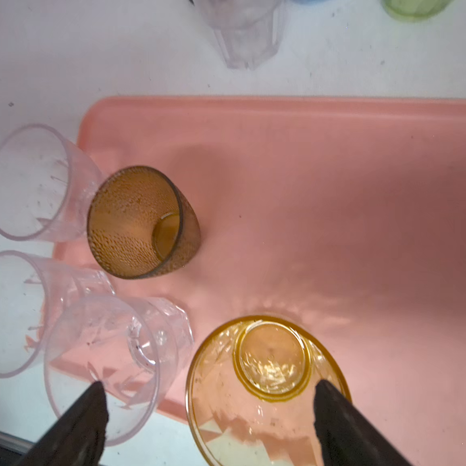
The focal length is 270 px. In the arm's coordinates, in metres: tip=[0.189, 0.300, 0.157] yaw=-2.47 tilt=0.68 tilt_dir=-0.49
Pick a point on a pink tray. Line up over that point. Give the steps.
Pink tray: at (378, 188)
Going straight down, the gripper lands at: (253, 329)
Gap right in the picture ≈ 0.102 m
Gap up in the picture ≈ 0.107 m
Picture right, in the arm's axes = (cos(yaw), sin(yaw)) = (cos(-2.47), sin(-2.47)) = (-0.783, -0.622)
Picture up, in the arm's axes = (-sin(yaw), cos(yaw)) = (0.622, -0.783)
Move = gap right × picture right + gap up × picture up = 0.102 × (-0.783, -0.622) + 0.107 × (0.622, -0.783) = (-0.013, -0.147) m
Target = tip + move = (0.189, 0.300) + (-0.013, -0.147) = (0.176, 0.153) m
Length of the move = √((-0.013)² + (-0.147)²) = 0.148 m
Already lined up (within 0.02 m)? 0.148 ≥ 0.02, so no
